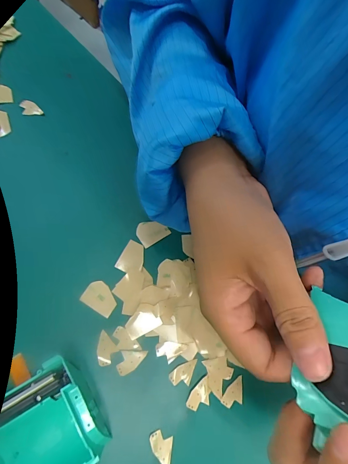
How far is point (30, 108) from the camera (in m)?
0.297
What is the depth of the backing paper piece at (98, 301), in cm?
24.9
